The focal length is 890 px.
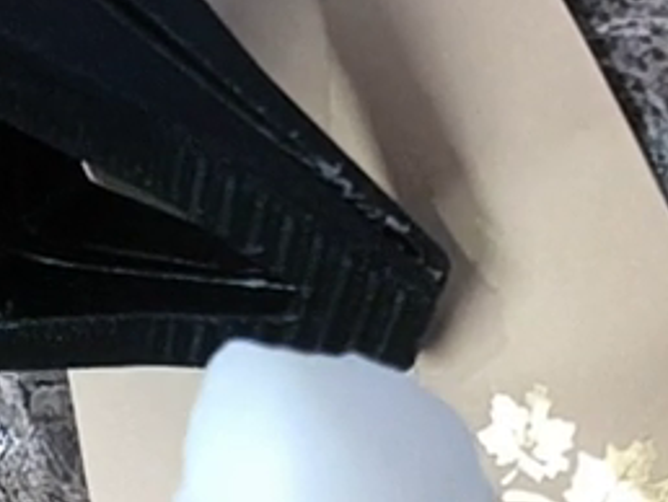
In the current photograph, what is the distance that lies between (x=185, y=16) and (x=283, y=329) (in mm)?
38

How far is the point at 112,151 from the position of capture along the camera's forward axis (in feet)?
0.295

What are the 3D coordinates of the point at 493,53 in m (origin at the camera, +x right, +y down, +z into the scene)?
(0.020, -0.025, 0.109)

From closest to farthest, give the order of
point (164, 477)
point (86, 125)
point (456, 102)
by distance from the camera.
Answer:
point (86, 125) < point (456, 102) < point (164, 477)

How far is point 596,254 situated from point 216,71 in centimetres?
4.7

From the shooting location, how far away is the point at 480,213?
4.23 inches

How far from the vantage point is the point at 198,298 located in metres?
0.108

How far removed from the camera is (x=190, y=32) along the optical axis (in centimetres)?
9.7

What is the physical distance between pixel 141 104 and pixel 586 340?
0.054 meters

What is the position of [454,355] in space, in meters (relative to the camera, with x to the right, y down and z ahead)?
(0.015, 0.013, 0.107)

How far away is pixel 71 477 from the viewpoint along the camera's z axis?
15.7 centimetres

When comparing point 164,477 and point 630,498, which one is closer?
point 630,498

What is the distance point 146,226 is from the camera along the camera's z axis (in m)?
0.120

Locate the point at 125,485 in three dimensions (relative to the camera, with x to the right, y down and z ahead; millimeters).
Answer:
(-35, 40, 144)

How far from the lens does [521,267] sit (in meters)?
0.103

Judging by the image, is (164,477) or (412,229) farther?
(164,477)

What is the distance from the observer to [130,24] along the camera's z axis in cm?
9.2

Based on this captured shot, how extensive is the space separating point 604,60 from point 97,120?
5.9 centimetres

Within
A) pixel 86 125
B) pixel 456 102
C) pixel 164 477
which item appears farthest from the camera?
pixel 164 477

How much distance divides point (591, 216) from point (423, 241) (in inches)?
0.77

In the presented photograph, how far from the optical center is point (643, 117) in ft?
0.322
